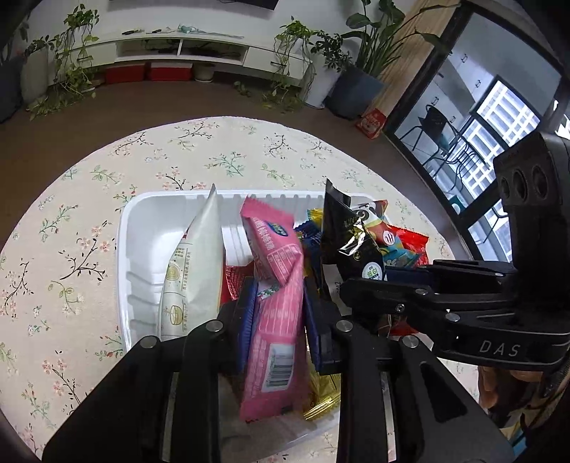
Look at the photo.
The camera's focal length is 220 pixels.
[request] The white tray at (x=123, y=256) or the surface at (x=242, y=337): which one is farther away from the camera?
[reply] white tray at (x=123, y=256)
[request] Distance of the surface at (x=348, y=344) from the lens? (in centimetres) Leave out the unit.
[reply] 6.9
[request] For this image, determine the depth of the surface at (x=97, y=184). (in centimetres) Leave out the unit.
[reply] 16.1
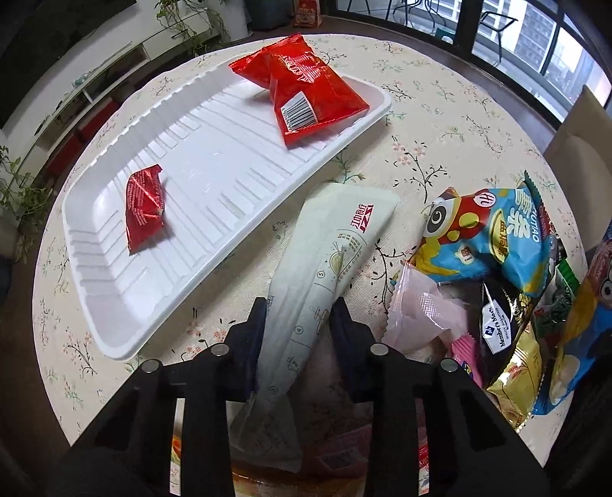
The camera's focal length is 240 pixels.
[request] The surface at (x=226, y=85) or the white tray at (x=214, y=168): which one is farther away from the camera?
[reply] surface at (x=226, y=85)
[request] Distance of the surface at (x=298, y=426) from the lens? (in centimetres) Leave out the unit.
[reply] 10.1
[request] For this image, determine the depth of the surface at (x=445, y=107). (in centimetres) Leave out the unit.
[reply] 17.0
